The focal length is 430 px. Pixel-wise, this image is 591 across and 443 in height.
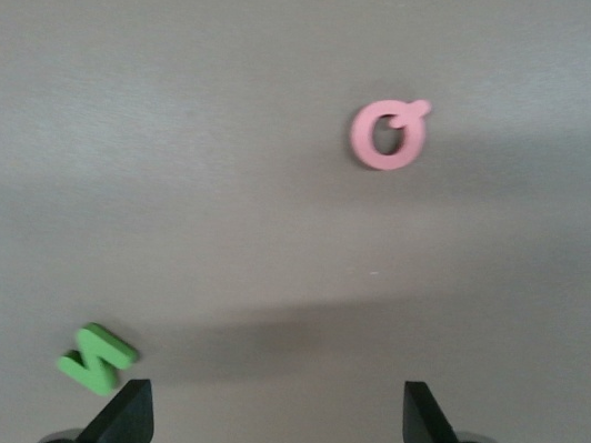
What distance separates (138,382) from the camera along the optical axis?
0.468 feet

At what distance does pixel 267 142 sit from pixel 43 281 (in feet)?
0.461

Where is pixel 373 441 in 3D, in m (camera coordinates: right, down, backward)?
(0.045, 0.126, -0.238)

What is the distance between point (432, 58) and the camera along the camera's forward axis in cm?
20.4

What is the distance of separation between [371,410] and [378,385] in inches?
0.61

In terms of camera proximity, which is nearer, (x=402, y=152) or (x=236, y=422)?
(x=402, y=152)

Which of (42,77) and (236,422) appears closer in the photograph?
(42,77)

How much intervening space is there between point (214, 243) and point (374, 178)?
0.288 ft

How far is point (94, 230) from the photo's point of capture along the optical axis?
224mm

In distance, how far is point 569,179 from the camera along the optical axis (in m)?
0.211

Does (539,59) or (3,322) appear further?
(3,322)

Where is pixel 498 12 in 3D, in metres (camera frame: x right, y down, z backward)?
(0.094, -0.096, -0.200)

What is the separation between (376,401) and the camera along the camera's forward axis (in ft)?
0.768

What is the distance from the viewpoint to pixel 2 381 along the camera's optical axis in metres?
0.241

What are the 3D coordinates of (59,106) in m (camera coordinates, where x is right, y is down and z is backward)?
(-0.115, -0.056, -0.214)

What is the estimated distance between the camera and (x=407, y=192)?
8.46 inches

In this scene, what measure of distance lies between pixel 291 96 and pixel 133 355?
0.524 feet

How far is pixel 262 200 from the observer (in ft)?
0.716

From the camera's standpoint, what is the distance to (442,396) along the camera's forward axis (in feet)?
0.762

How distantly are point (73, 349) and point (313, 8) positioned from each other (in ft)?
0.710

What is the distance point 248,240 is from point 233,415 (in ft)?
0.335
